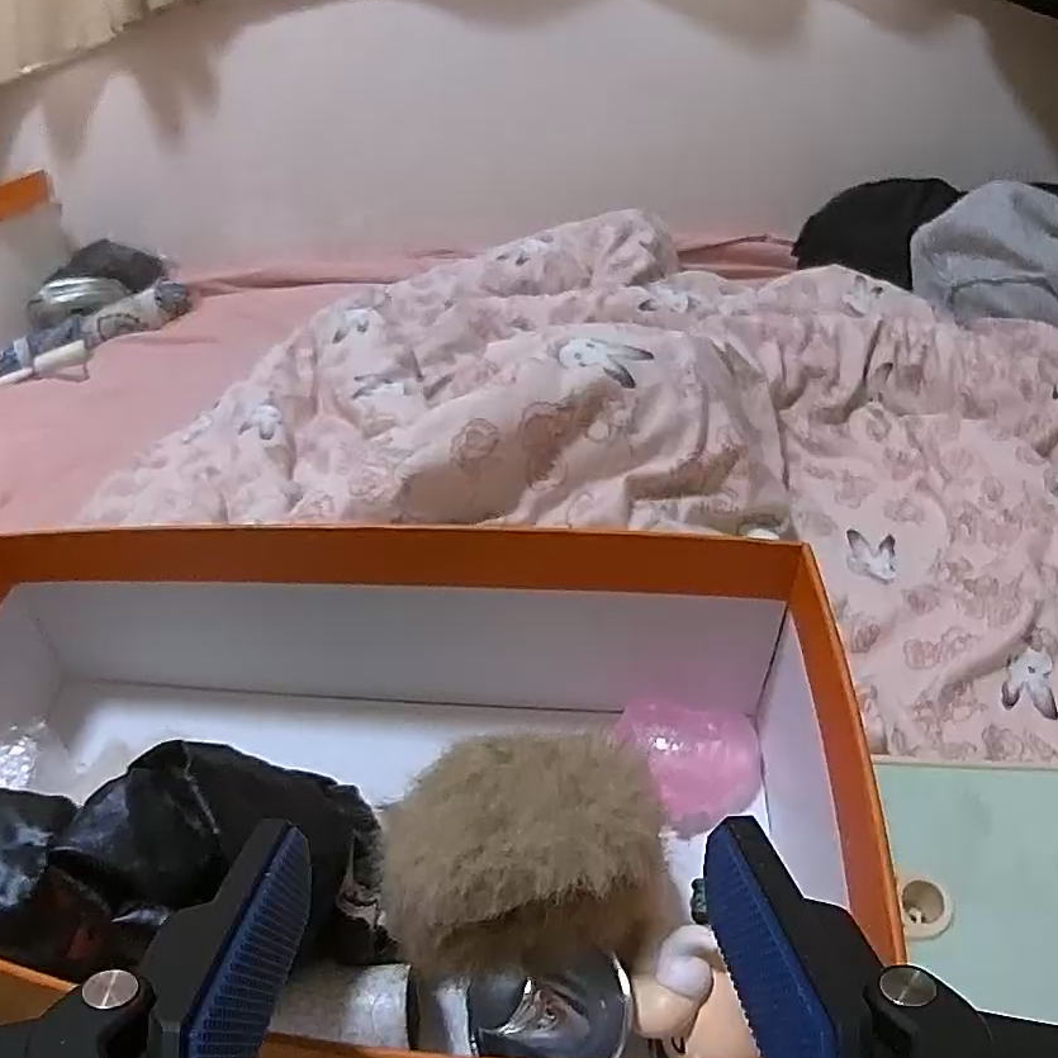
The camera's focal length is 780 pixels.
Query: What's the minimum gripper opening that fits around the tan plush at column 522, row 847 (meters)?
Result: 0.051m.
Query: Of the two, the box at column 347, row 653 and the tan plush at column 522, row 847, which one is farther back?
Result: The box.
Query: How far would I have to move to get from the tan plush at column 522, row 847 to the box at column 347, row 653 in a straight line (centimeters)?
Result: 10.4cm.
